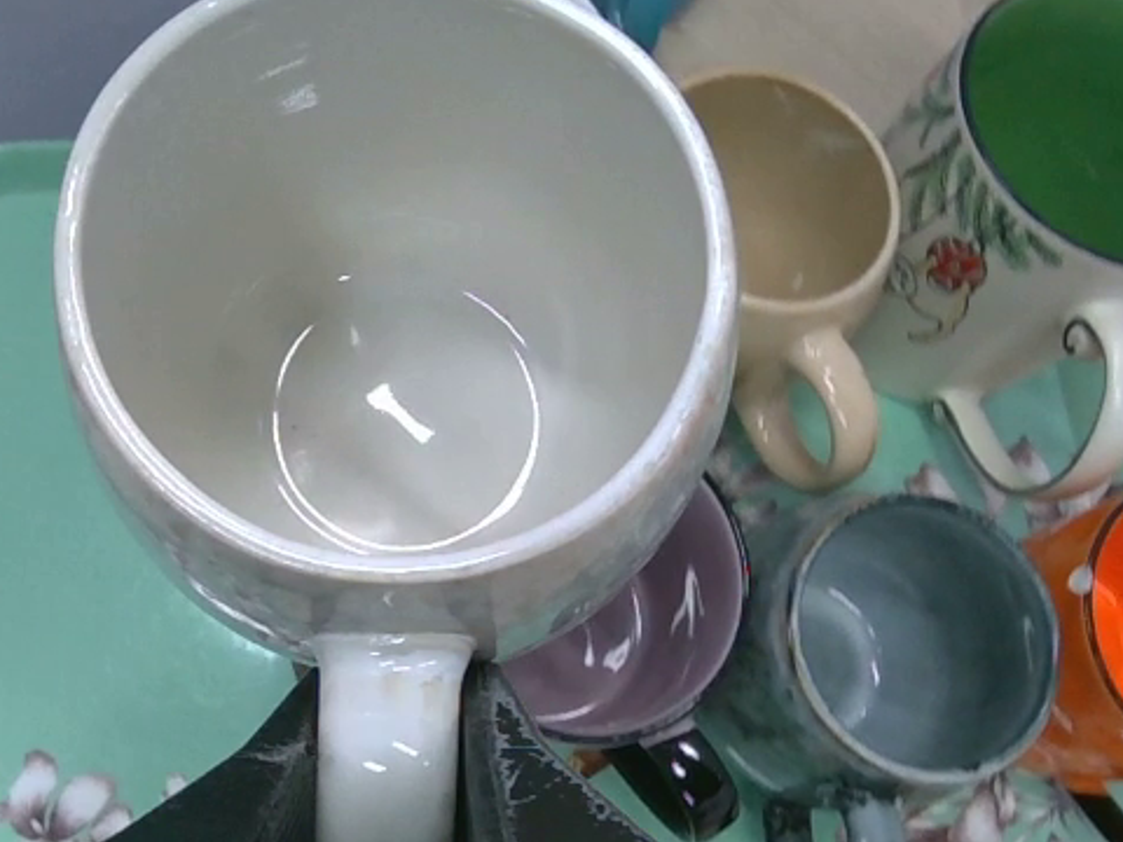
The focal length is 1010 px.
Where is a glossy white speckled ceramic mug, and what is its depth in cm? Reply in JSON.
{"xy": [391, 253], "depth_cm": 15.6}
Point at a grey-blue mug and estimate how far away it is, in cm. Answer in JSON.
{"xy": [876, 702], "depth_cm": 33.9}
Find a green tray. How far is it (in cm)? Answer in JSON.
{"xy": [61, 691], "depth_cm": 32.6}
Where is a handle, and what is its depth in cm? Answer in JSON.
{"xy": [387, 789], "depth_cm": 11.2}
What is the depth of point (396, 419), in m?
0.160
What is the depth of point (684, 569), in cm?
27.6
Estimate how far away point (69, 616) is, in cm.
33.3
